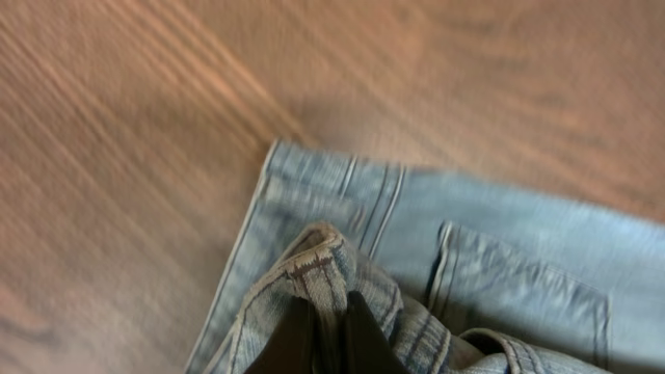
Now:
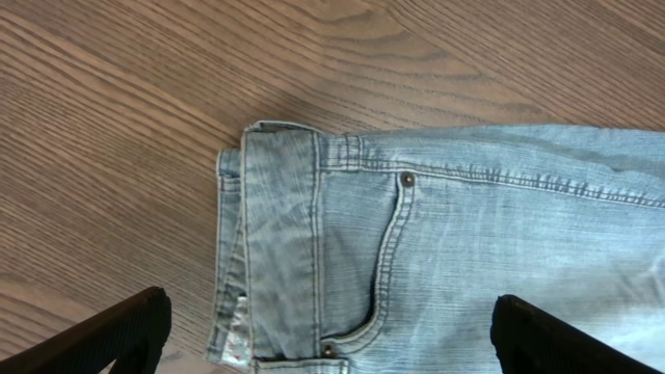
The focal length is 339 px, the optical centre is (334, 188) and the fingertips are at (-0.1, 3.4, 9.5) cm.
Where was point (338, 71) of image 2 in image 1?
[434, 80]
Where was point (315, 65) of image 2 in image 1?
[410, 64]
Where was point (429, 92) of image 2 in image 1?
[534, 142]
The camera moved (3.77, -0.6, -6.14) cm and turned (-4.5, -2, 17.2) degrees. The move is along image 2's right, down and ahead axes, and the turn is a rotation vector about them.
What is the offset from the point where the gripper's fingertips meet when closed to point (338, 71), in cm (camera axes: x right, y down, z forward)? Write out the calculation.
Match in image 1: (434, 80)
Lens distortion: small
Without the rotation = (434, 80) rotated by (4.5, 2, -17.2) degrees = (408, 21)
Disparity in x = 408 - 338 = 70 px
Pixels from centre = 408 - 334 = 74 px
Depth = (focal length * move right - pixels from centre * move ahead) / disparity = (339 * 3.77 - 74 * (-6.14)) / 70 = (1278.03 - (-454.36)) / 70 = 1732.39 / 70 = 24.7 cm
Right of the camera = (x - centre x) * depth / focal length = (338 - 334) * 24.7 / 339 = 0.3 cm
Down from the camera = (y - centre y) * depth / focal length = (71 - 188) * 24.7 / 339 = -8.5 cm
Offset = (right, down, depth) - fingertips = (0.3, -8.5, 24.7) - (-0.1, 3.4, 9.5) = (0.4, -11.9, 15.2) cm
Between the fingers? no
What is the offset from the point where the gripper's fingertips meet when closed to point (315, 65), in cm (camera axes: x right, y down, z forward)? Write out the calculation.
Match in image 1: (410, 64)
Lens distortion: small
Without the rotation = (410, 64) rotated by (4.5, 2, -17.2) degrees = (379, 13)
Disparity in x = 379 - 315 = 64 px
Pixels from centre = 379 - 334 = 45 px
Depth = (focal length * move right - pixels from centre * move ahead) / disparity = (339 * 3.77 - 45 * (-6.14)) / 64 = (1278.03 - (-276.3)) / 64 = 1554.33 / 64 = 24.3 cm
Right of the camera = (x - centre x) * depth / focal length = (315 - 334) * 24.3 / 339 = -1.4 cm
Down from the camera = (y - centre y) * depth / focal length = (65 - 188) * 24.3 / 339 = -8.8 cm
Offset = (right, down, depth) - fingertips = (-1.4, -8.8, 24.3) - (-0.1, 3.4, 9.5) = (-1.3, -12.2, 14.8) cm
Between the fingers? no
